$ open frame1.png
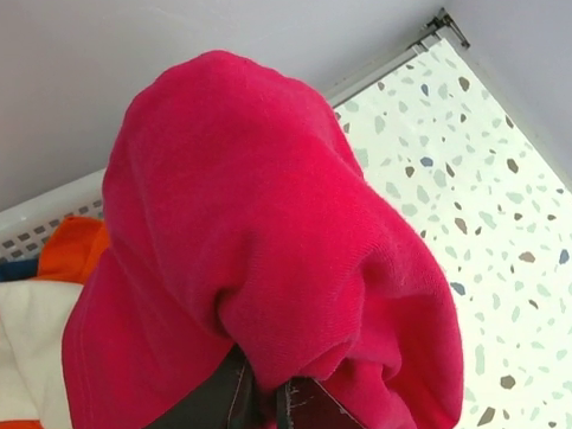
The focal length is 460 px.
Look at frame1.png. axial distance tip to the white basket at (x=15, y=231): 0.137 m.
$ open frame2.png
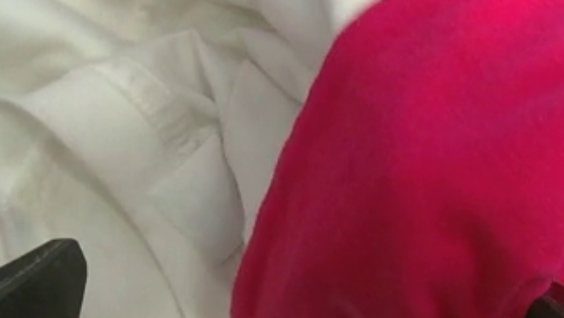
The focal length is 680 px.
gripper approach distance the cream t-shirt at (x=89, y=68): 0.065 m.
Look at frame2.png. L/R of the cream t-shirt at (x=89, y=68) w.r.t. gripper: Left.
